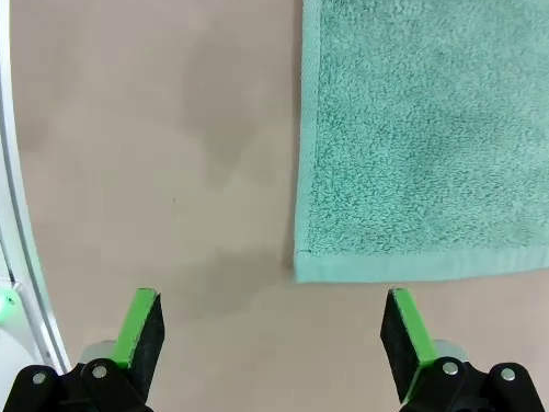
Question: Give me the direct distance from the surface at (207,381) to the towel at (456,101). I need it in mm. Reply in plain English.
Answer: The Euclidean distance from the surface at (207,381) to the towel at (456,101) measures 213 millimeters.

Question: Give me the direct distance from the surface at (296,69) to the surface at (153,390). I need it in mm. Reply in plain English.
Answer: The Euclidean distance from the surface at (296,69) to the surface at (153,390) measures 211 millimeters.

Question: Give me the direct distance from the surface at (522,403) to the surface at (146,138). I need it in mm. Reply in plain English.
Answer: The Euclidean distance from the surface at (522,403) to the surface at (146,138) measures 175 millimeters.

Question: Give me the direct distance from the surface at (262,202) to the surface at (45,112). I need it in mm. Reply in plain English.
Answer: The Euclidean distance from the surface at (262,202) to the surface at (45,112) measures 116 millimeters.

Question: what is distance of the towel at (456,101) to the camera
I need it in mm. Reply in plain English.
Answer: From where the picture was taken, the towel at (456,101) is about 174 millimeters away.

